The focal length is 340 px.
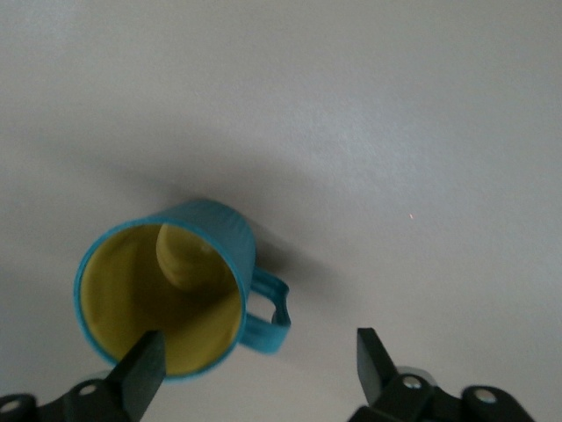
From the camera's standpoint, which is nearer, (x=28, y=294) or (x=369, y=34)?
(x=369, y=34)

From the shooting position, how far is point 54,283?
0.837 feet

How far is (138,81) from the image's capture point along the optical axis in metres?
0.230

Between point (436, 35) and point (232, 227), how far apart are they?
0.181m

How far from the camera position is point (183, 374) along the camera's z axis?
167 millimetres

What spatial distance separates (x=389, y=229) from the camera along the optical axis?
0.791 feet

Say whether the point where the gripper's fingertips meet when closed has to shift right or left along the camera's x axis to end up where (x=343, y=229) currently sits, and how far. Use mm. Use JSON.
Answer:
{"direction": "right", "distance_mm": 54}

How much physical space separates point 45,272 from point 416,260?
276 mm

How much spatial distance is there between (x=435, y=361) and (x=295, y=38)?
0.835 ft

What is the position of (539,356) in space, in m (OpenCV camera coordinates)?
(0.193, 0.108, 0.253)

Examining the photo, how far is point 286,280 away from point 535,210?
18.2cm

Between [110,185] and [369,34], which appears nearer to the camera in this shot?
[369,34]

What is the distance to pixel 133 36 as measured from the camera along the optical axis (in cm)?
22.5

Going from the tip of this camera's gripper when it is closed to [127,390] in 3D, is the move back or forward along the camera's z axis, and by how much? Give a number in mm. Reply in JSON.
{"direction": "back", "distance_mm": 48}

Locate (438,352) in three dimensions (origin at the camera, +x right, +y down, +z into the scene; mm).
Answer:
(117, 106, 255)

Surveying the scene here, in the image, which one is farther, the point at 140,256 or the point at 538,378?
the point at 538,378

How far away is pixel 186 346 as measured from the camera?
7.59 inches

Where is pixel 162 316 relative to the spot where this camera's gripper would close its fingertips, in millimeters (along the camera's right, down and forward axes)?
(-67, 7, 53)

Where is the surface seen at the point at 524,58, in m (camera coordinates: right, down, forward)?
(0.158, -0.101, 0.220)

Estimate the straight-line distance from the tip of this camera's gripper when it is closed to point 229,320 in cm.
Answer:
5.0

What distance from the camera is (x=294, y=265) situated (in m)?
0.248

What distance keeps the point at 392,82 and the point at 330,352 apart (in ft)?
0.655

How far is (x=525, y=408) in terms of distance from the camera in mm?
260

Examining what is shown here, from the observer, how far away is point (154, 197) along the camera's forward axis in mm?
242

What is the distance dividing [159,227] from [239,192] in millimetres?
62
